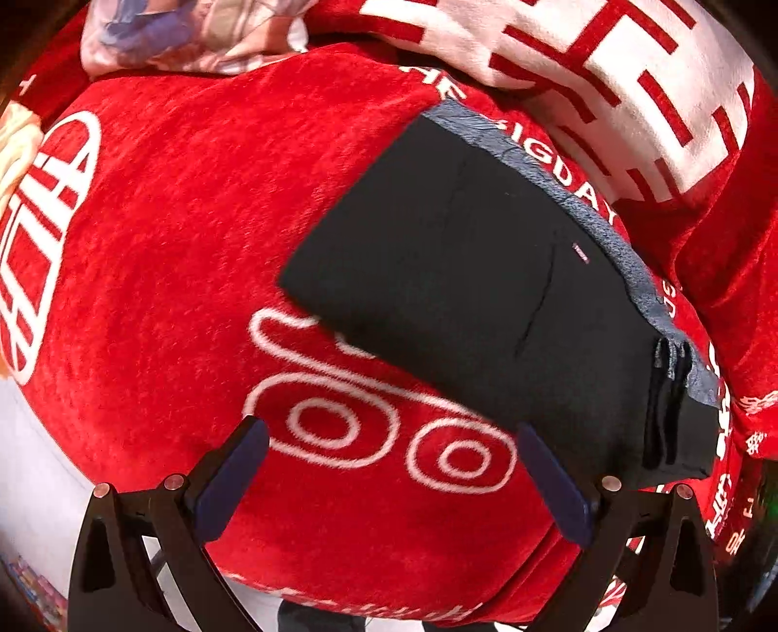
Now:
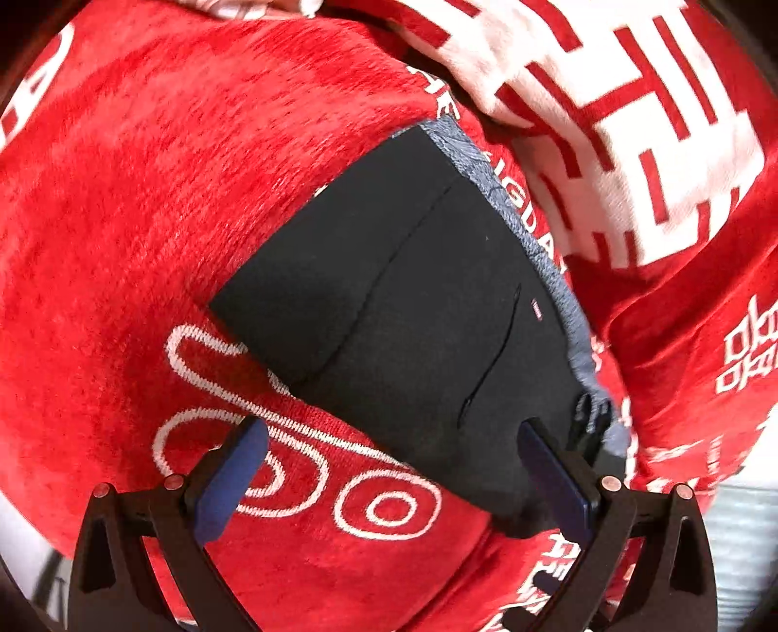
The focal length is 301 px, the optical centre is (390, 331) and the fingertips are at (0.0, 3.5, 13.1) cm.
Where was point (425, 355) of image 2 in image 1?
[466, 304]
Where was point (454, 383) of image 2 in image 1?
[504, 328]
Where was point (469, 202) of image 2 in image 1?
[488, 168]
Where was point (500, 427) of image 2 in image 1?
[566, 367]
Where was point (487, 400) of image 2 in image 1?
[542, 344]
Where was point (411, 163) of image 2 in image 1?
[425, 148]
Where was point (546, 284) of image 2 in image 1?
[584, 226]
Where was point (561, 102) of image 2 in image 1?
[547, 53]
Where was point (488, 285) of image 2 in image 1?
[525, 237]
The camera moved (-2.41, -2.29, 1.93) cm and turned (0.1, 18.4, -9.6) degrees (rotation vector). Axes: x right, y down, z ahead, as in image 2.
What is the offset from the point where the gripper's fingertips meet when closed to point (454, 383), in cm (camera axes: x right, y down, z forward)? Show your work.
Same point in image 1: (504, 328)
Lens distortion: small
Without the rotation = (504, 328) rotated by (-0.1, -18.4, 9.6) degrees = (402, 339)
Parallax in x = 402 - 454 = -52 px
Pixels from centre = 402 - 390 = 12 px
Depth = (focal length · move right - pixels from centre · move ahead) / parallax = (301 · (-2.41) - 12 · 1.93) / (-52) = (-725.41 - 23.16) / (-52) = -748.57 / (-52) = 14.4 cm
Right of the camera = (x - centre x) · depth / focal length = (454 - 390) · 14.4 / 301 = 3.1 cm
Down from the camera = (y - centre y) · depth / focal length = (383 - 331) · 14.4 / 301 = 2.5 cm
Offset = (right, down, depth) - fingertips = (3.1, 2.5, 14.4) - (0.0, 3.5, 13.1) = (3.1, -1.0, 1.3) cm
Is that point where the fingertips would close? no
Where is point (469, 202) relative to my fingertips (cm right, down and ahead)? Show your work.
Same point in image 1: (488, 168)
Lens distortion: too large to triangulate
Depth by eye ≈ 15.8 cm
Right of the camera ≈ 4.5 cm
Down from the camera ≈ -7.4 cm
Offset = (right, down, depth) - fingertips = (4.5, -7.4, 15.8) - (0.0, 3.5, 13.1) = (4.5, -10.9, 2.7) cm
Is that point where the fingertips would close? no
